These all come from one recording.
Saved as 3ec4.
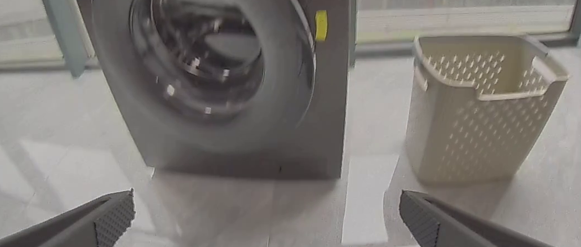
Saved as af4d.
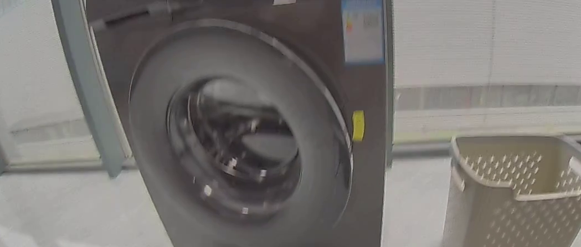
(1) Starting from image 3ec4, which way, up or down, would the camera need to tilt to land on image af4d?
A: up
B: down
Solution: A
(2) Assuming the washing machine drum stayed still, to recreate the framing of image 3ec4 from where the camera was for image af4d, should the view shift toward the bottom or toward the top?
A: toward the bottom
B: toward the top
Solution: A
